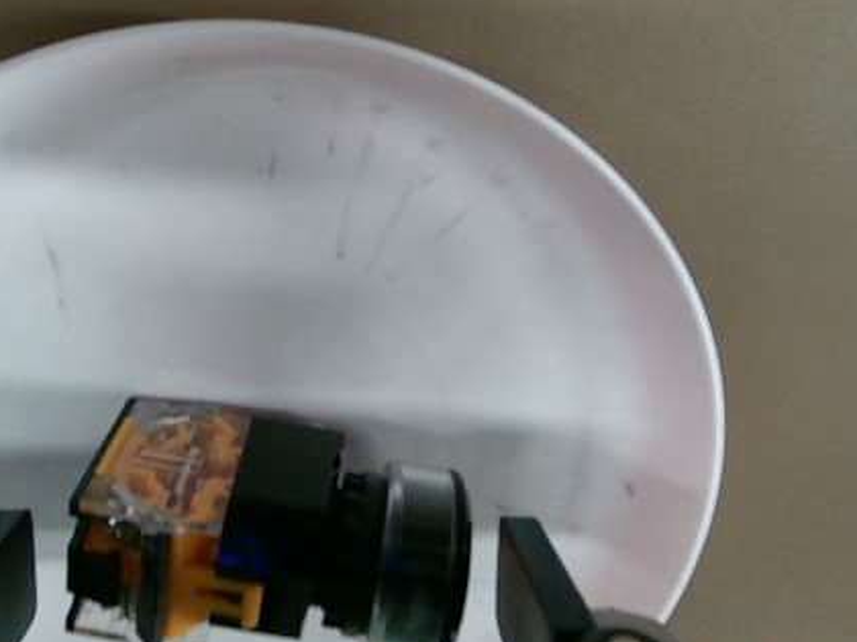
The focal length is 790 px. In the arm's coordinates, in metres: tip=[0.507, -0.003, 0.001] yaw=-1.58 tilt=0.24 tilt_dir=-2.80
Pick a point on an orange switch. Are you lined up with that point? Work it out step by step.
Orange switch: at (262, 530)
Going straight down, the gripper lands at: (272, 515)
Error right in the image ≈ -0.002 m
Error up in the image ≈ 0.024 m
Image right, in the arm's axes = (cos(yaw), sin(yaw)) = (cos(-1.58), sin(-1.58)) = (-0.009, -1.000)
Image up, in the arm's axes = (-sin(yaw), cos(yaw)) = (1.000, -0.009)
Move = error right × image right + error up × image up = -0.002 × (-0.009, -1.000) + 0.024 × (1.000, -0.009) = (0.024, 0.002) m
New position = tip + move = (0.507, -0.003) + (0.024, 0.002) = (0.531, -0.001) m
Distance to move = √(0.024² + 0.002²) = 0.024 m
Lined up (within 0.02 m)? 0.024 ≥ 0.02, so no
